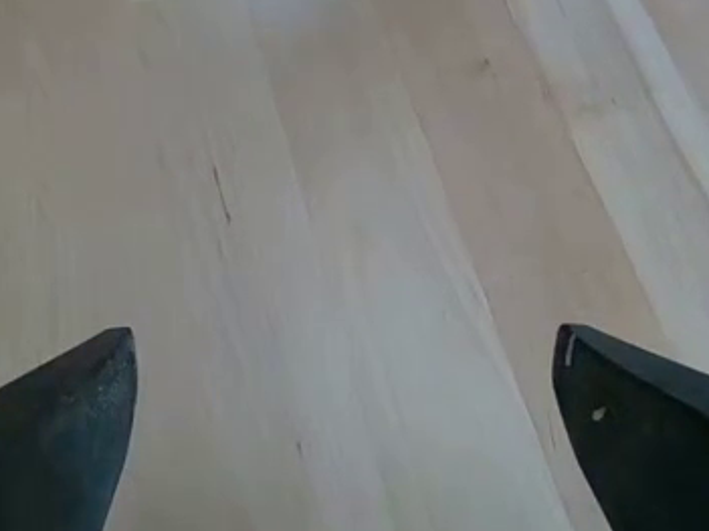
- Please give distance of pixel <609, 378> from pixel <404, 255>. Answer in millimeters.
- 127mm
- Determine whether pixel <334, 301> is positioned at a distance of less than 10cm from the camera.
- no
